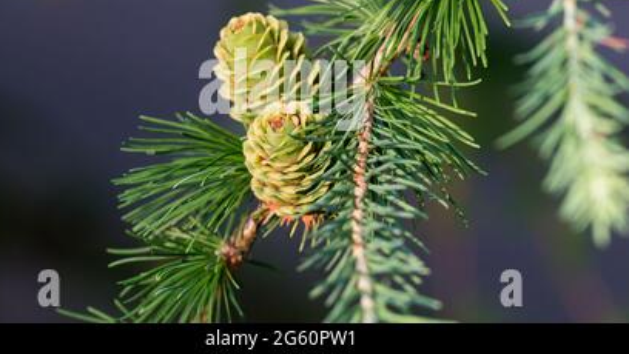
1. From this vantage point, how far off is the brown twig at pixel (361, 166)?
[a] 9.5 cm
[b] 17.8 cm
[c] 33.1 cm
[c]
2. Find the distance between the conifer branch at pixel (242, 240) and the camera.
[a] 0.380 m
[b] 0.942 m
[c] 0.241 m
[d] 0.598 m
[a]
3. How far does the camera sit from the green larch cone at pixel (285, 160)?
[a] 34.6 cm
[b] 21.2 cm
[a]
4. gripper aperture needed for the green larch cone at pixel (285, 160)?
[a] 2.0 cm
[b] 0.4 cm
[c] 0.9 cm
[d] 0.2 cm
[a]
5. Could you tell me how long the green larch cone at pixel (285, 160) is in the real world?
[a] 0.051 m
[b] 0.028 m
[b]
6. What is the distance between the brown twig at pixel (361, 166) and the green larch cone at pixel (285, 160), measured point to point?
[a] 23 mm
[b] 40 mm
[a]
